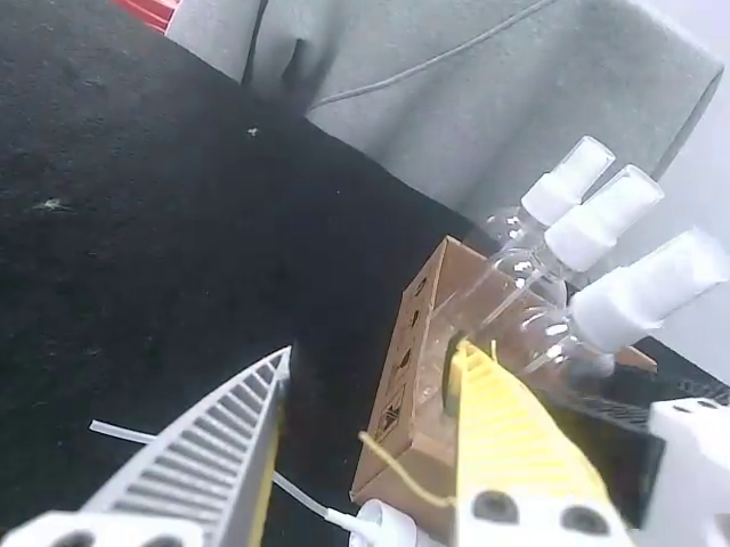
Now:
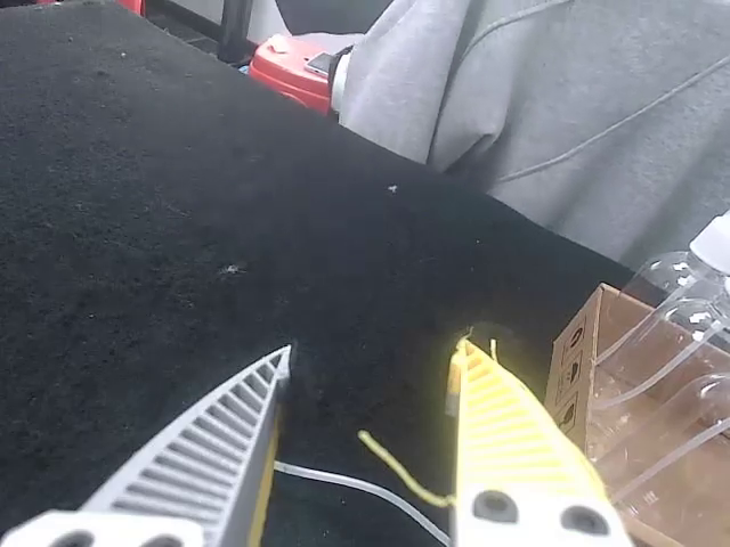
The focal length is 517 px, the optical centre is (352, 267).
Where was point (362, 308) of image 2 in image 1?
[207, 255]
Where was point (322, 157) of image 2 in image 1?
[169, 90]
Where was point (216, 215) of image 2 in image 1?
[32, 146]
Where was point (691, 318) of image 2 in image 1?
[516, 266]
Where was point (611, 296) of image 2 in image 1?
[453, 247]
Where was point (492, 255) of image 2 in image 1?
[348, 206]
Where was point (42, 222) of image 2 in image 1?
out of view
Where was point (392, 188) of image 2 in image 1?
[252, 131]
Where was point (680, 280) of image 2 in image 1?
[511, 233]
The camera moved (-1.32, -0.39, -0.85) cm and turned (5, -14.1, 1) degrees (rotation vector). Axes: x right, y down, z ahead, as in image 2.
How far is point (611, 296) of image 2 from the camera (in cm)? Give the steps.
Match in image 1: (453, 247)
Lens distortion: small
With the camera's turn undone = (453, 247) rotated by (-5, 14.1, -1) degrees = (595, 290)
Shift in x = 595 - 611 = -16 px
Pixels from centre = 595 - 352 = 243 px
Depth = (focal length * move right - pixels from centre * move ahead) / shift = (517 * (-1.32) - 243 * (-0.85)) / (-16) = (-682.44 - (-206.55)) / (-16) = -475.89 / (-16) = 29.7 cm
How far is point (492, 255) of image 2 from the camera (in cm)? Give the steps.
Match in image 1: (348, 206)
Lens distortion: small
With the camera's turn undone = (348, 206) rotated by (-5, 14.1, -1) degrees = (477, 249)
Shift in x = 477 - 492 = -15 px
Pixels from centre = 477 - 352 = 125 px
Depth = (focal length * move right - pixels from centre * move ahead) / shift = (517 * (-1.32) - 125 * (-0.85)) / (-15) = (-682.44 - (-106.25)) / (-15) = -576.19 / (-15) = 38.4 cm
